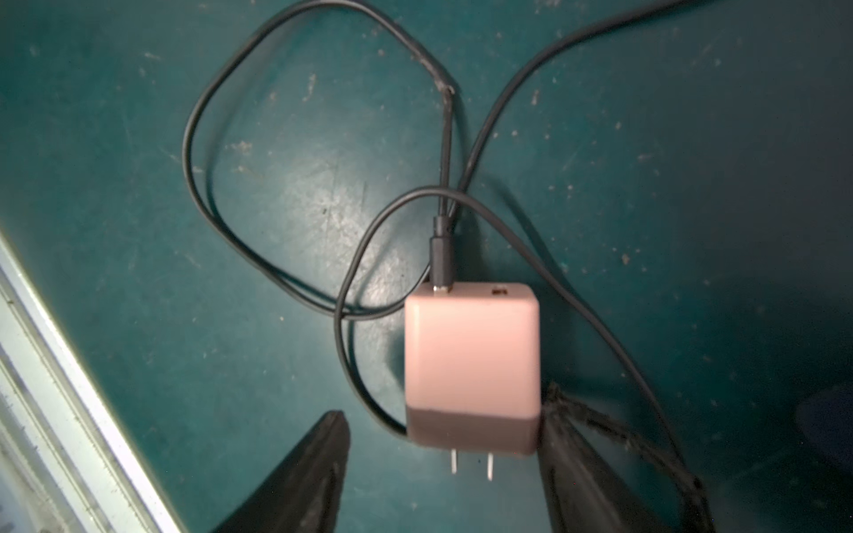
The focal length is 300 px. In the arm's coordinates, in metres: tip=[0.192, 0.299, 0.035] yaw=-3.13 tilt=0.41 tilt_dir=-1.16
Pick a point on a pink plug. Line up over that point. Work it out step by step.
Pink plug: pixel (469, 364)
Going straight down, the gripper lands at: (436, 431)
Gap right in the picture ~ 0.010 m
Gap up in the picture ~ 0.025 m
Picture right, in the arm's axes = (cos(yaw), sin(yaw)) = (cos(-3.13), sin(-3.13)) = (-1.000, -0.012)
Picture up, in the arm's axes = (-sin(yaw), cos(yaw)) = (0.012, -1.000)
Move = gap right * picture right + gap up * picture up = 0.010 * (-1.000, -0.012) + 0.025 * (0.012, -1.000) = (-0.010, -0.025) m
Goal = tip + move = (0.192, 0.299) + (-0.010, -0.025) = (0.182, 0.274) m
Length of the move = sqrt((-0.010)**2 + (-0.025)**2) = 0.027 m
Already lined up (within 0.02 m)? 0.027 >= 0.02, so no
